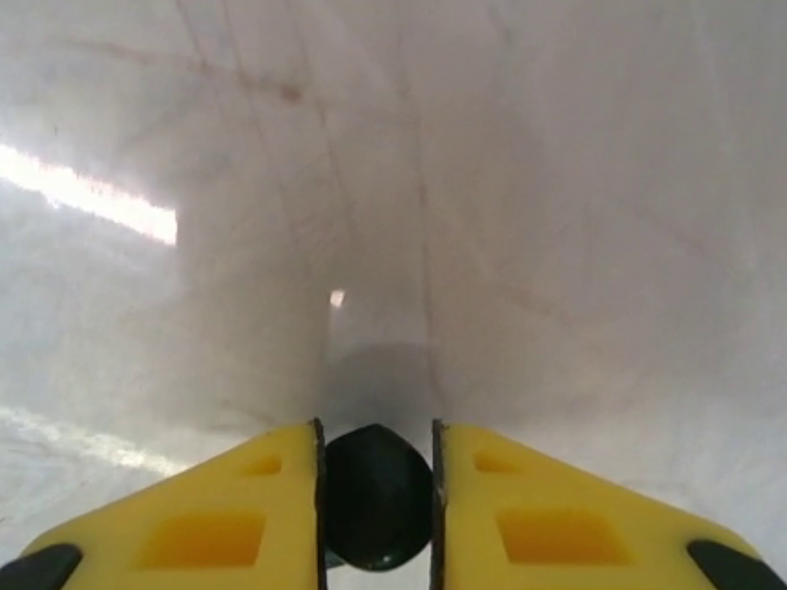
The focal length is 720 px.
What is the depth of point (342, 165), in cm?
8.2
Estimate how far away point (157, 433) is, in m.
0.10
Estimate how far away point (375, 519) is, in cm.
8.6
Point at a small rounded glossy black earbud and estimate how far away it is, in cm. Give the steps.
Pixel: (377, 505)
Edges: (378, 424), (378, 570)
Size in the image = 570 - 424 = 146 px
Real size ~ 1.7 cm
Depth = focal length * real size / size in the image = 720 * 1.7 / 146 = 8.4 cm
